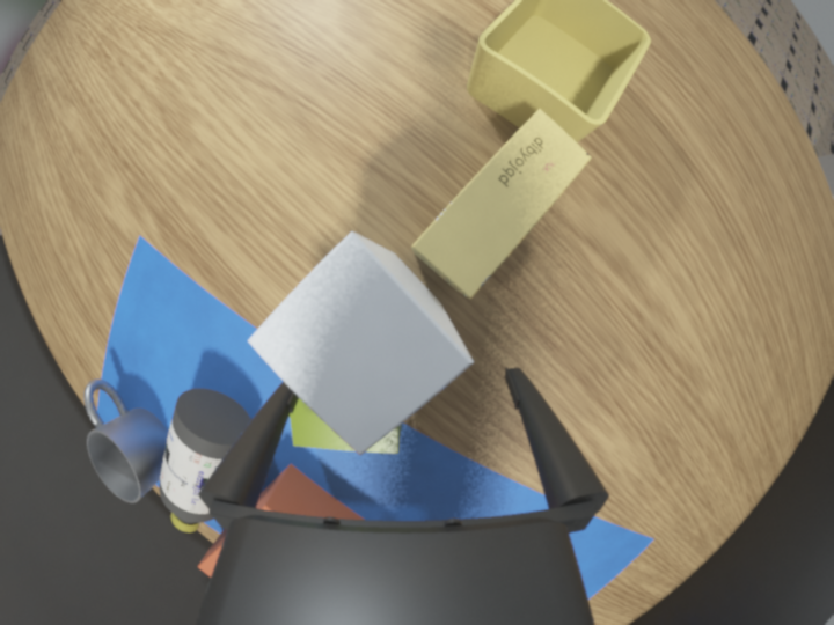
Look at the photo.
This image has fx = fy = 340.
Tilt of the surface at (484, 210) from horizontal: 0°
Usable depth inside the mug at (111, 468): 56 mm
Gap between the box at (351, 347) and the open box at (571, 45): 127 mm
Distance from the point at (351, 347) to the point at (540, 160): 130 mm
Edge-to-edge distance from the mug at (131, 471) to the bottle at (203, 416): 8 mm
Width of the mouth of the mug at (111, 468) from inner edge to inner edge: 70 mm
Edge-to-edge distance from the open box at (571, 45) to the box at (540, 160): 20 mm
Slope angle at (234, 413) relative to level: 90°
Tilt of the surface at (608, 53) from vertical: 0°
